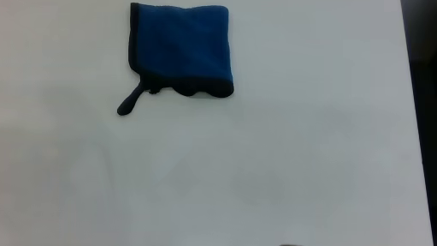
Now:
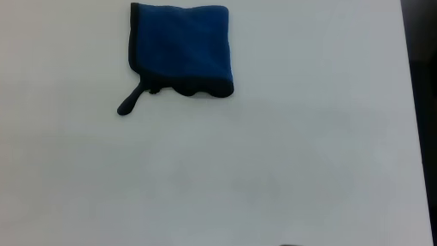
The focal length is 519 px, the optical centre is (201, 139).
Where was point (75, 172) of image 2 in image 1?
[75, 172]
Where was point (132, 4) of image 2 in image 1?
[132, 4]
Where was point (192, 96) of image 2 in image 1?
[193, 96]
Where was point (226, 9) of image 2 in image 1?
[226, 9]
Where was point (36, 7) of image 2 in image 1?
[36, 7]
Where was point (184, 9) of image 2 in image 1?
[184, 9]
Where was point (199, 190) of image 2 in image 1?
[199, 190]
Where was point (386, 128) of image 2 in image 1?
[386, 127]
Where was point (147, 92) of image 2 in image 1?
[147, 92]
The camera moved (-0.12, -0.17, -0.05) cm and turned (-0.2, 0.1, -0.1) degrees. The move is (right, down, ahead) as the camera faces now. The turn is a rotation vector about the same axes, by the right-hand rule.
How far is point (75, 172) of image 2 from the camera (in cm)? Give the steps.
Same point in image 1: (75, 172)
Lens distortion: small
Without the rotation = (75, 172) rotated by (0.2, -0.1, 0.1) degrees = (74, 170)
Disparity in y = 170 − 172 = -2 px, too small to triangulate
Depth by eye ≈ 51.4 cm
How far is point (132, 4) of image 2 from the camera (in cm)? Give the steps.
Same point in image 1: (132, 4)
Lens distortion: small
Without the rotation = (132, 4) rotated by (0.2, -0.1, 0.1) degrees = (131, 2)
Disparity in y = 2 − 4 = -2 px, too small to triangulate
Depth by eye ≈ 60.1 cm
